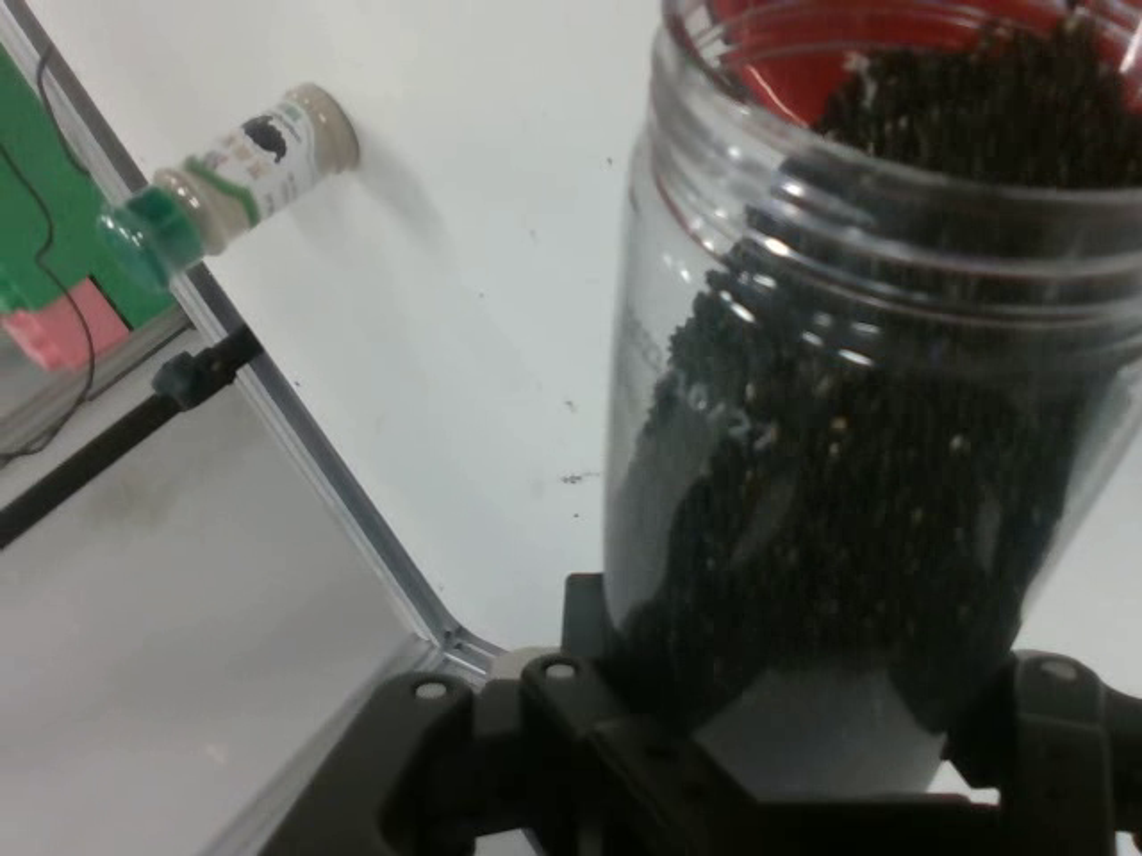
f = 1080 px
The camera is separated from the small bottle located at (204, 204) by 16.5 inches.
